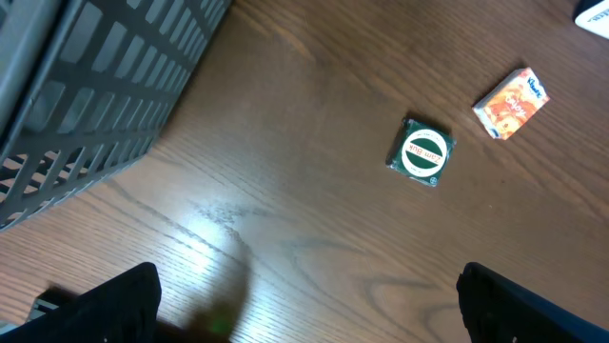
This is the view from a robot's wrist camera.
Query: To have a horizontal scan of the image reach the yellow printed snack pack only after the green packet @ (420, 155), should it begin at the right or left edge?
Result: Left.
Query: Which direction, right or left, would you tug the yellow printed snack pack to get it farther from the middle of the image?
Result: Right.
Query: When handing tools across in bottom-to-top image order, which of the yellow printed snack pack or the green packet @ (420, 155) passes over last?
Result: The yellow printed snack pack.
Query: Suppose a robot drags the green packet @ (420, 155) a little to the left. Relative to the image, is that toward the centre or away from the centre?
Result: Toward the centre.
